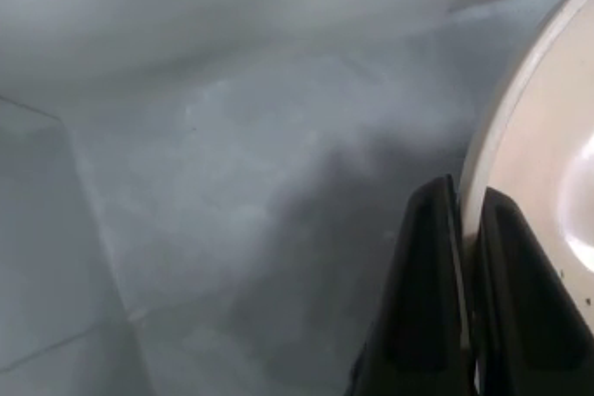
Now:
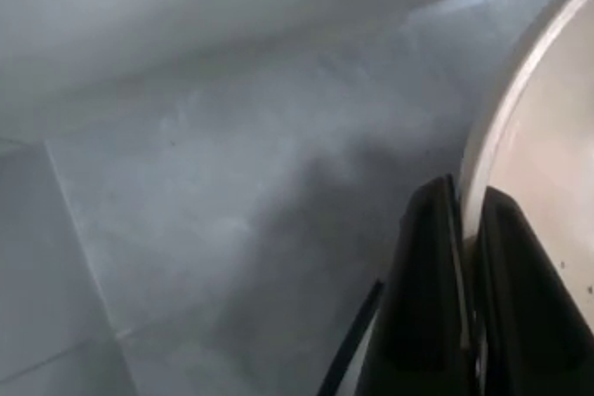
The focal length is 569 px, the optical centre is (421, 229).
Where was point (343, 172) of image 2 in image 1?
[361, 166]
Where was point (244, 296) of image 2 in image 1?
[260, 282]
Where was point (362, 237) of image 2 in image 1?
[377, 229]
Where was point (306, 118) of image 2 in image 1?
[328, 112]
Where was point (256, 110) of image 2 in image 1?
[280, 101]
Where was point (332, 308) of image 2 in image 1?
[346, 297]
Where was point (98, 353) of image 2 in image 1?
[113, 334]
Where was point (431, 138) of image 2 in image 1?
[447, 137]
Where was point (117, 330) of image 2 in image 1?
[130, 313]
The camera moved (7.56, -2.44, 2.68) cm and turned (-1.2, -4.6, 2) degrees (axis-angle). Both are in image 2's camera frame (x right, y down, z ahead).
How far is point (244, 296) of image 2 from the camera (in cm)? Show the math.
Match in image 1: (260, 282)
Lens distortion: small
Without the rotation = (260, 282) rotated by (1.2, 4.6, -2) degrees = (310, 274)
Parallax in x = 310 − 244 = 66 px
Pixels from centre = 310 − 421 = -111 px
Depth = (focal length × move right − pixels from centre × move ahead) / parallax = (569 × 7.56 − (-111) × 2.68) / 66 = (4301.64 − (-297.48)) / 66 = 4599.12 / 66 = 69.7 cm
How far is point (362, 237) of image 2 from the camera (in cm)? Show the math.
Match in image 1: (377, 229)
Lens distortion: small
Without the rotation = (377, 229) rotated by (1.2, 4.6, -2) degrees = (423, 218)
Parallax in x = 423 − 362 = 61 px
Pixels from centre = 423 − 421 = 2 px
Depth = (focal length × move right − pixels from centre × move ahead) / parallax = (569 × 7.56 − 2 × 2.68) / 61 = (4301.64 − 5.36) / 61 = 4296.28 / 61 = 70.4 cm
